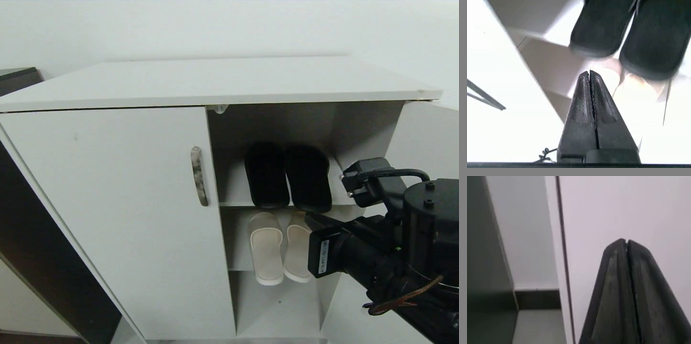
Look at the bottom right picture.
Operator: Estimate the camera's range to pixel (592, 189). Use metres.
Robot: ~0.31 metres
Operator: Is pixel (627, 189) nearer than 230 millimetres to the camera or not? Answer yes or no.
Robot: no
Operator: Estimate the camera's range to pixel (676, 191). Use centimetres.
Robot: ~31 centimetres
